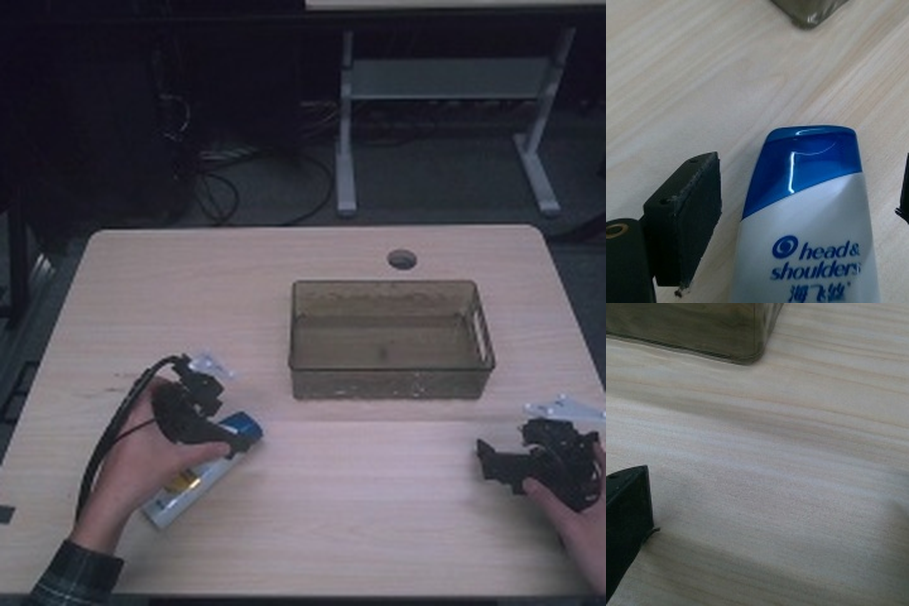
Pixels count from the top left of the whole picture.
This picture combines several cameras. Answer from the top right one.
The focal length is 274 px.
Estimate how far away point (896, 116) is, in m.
0.15
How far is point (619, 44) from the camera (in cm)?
15.0
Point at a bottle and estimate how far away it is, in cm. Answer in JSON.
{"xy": [805, 221], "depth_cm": 10.0}
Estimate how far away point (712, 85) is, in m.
0.15
